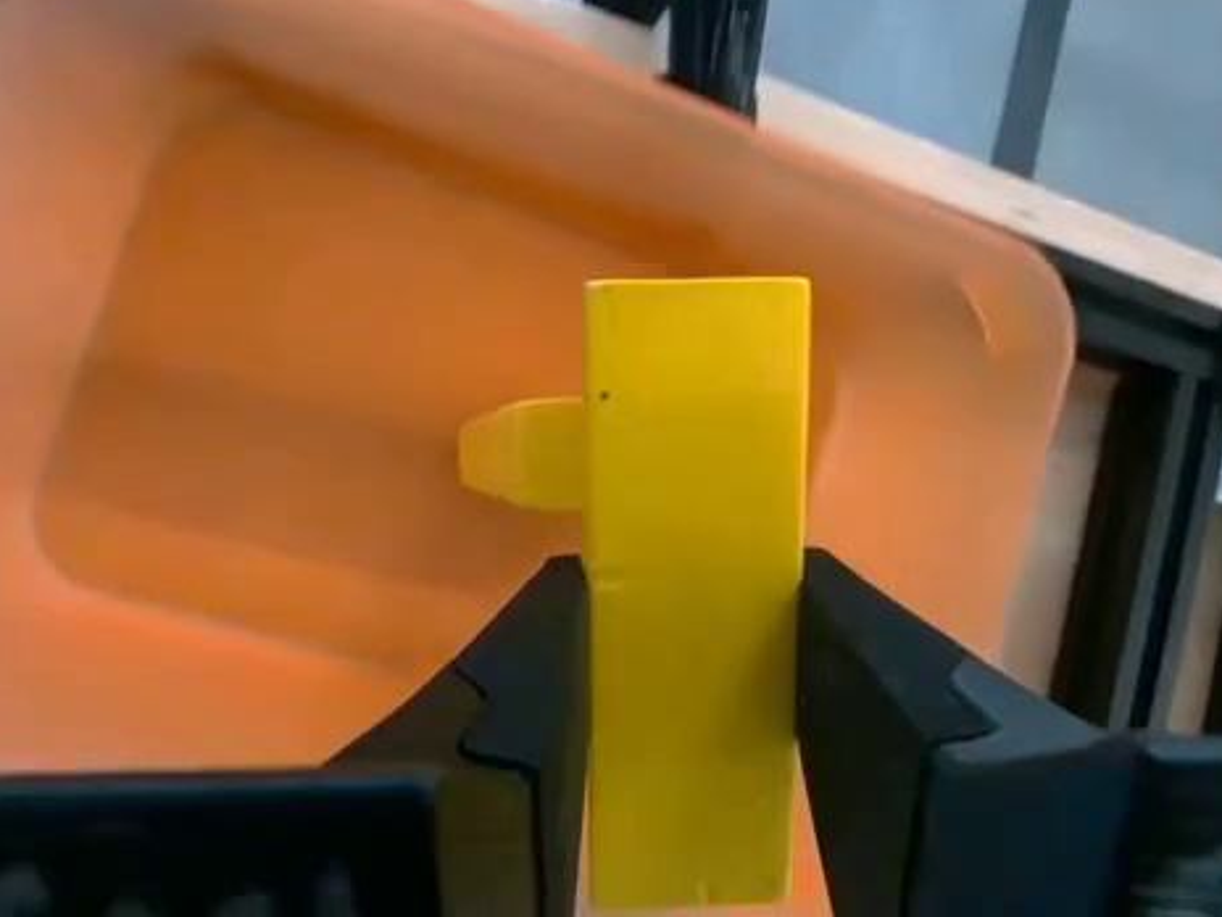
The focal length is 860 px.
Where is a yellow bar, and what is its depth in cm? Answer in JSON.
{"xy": [696, 404], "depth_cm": 9.4}
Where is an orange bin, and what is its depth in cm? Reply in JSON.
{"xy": [262, 191], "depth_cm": 18.7}
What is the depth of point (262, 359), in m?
0.189
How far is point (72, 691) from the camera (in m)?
0.180
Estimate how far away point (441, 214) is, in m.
0.196
